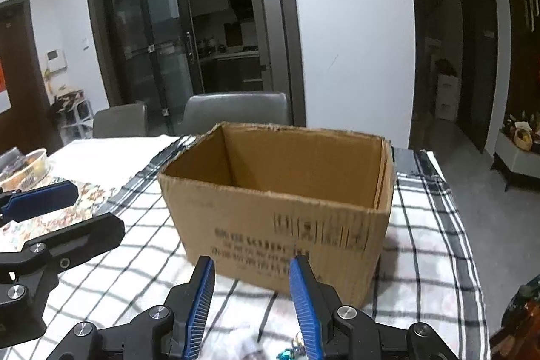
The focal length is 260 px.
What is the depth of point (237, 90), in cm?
346.5
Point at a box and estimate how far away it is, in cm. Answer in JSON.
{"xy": [253, 195], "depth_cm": 21.8}
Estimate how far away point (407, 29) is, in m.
0.908
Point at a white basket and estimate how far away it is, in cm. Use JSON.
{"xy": [36, 170], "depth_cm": 70.9}
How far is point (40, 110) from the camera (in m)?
1.674
